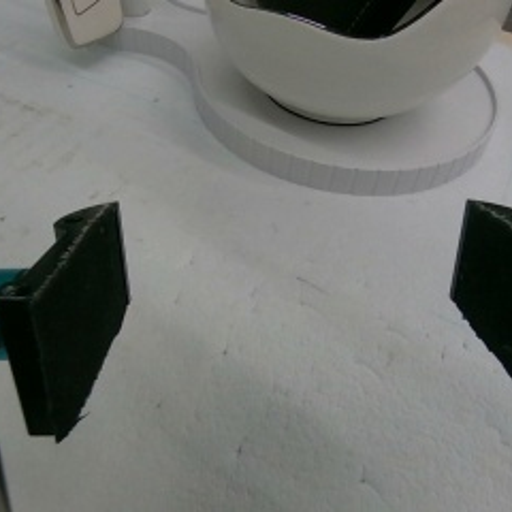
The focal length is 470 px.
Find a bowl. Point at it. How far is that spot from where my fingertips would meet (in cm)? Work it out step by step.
Where the fingertips would meet: at (289, 282), depth ≈ 11.2 cm
Bowl: at (348, 58), depth ≈ 17.3 cm
Forward = object depth − fingertip depth = 17.3 − 11.2 = 6.1 cm
Right of the fingertips ≈ 2.7 cm
Down from the fingertips ≈ -8.0 cm
Straight-line distance = √(forward² + right² + down²) = √(6.1² + 2.7² + (-8.0)²) = 10.4 cm
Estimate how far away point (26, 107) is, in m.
0.241
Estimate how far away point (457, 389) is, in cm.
15.6
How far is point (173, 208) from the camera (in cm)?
20.1
